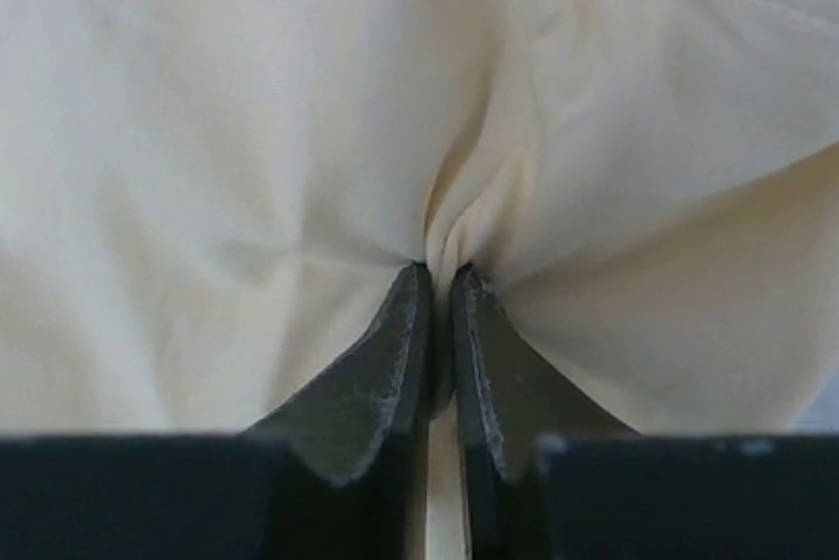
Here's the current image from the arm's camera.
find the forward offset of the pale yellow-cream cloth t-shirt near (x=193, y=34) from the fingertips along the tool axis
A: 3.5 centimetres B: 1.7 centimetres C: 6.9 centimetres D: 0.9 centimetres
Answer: A
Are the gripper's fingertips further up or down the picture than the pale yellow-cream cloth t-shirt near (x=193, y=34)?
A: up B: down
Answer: B
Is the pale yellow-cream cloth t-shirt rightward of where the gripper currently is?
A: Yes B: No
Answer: B
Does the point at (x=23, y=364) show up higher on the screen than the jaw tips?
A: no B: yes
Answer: A
